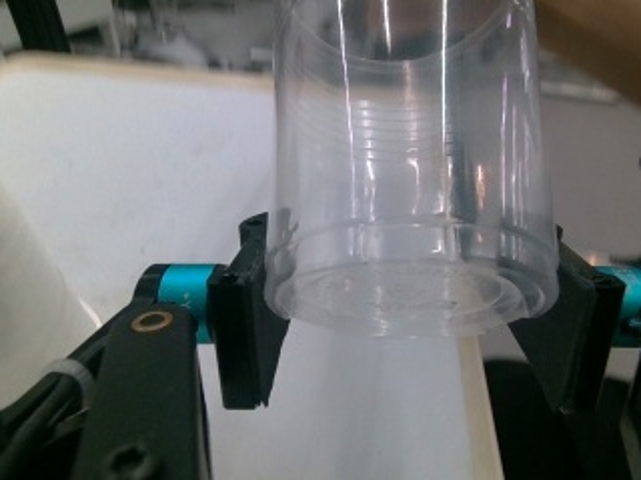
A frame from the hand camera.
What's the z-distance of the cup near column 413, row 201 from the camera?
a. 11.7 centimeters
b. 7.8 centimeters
b.
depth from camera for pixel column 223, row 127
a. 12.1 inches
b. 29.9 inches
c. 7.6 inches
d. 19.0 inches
d.
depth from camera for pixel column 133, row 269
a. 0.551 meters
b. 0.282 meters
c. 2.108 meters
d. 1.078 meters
b.
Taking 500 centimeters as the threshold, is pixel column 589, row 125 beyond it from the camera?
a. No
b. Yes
a.
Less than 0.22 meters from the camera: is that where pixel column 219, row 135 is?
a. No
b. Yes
a.
